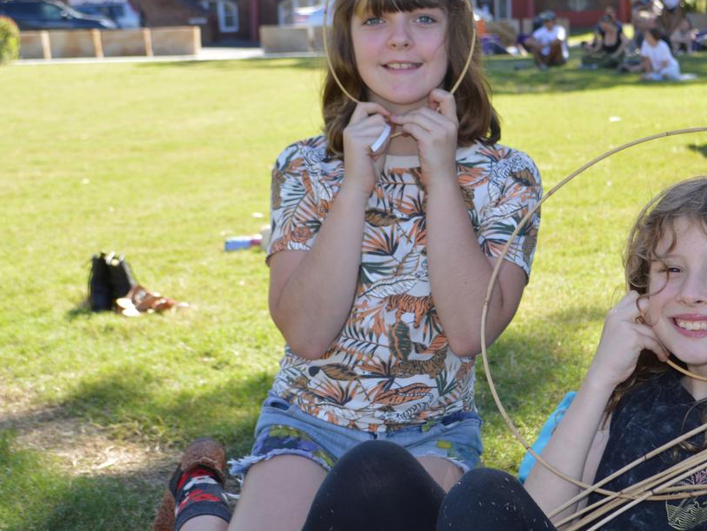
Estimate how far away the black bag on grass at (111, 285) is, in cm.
535.5
